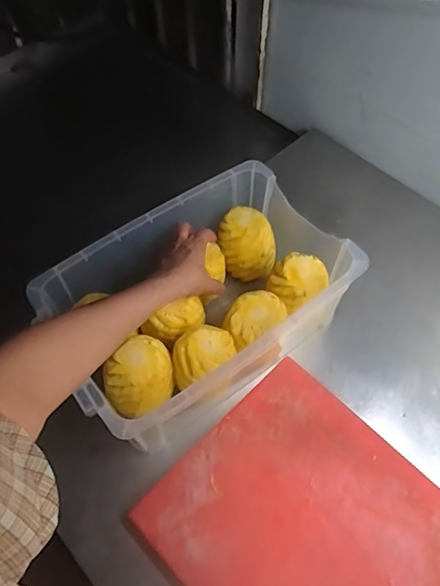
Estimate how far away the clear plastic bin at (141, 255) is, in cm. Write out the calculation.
Endpoints: (85, 416), (338, 237)
Physical size: about 43.0 cm
Size in pixels = sqrt((338 - 85)^2 + (416 - 237)^2) = 310 px
Focal length: about 460 px
Depth = focal length * physical size / size in pixels = 460 * 43.0 / 310 = 63.8 cm
